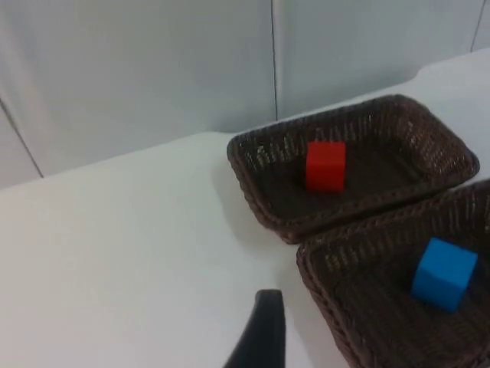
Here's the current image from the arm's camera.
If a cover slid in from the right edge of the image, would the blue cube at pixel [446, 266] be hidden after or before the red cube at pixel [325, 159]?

before

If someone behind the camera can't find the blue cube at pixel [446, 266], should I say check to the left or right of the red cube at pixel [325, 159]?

right

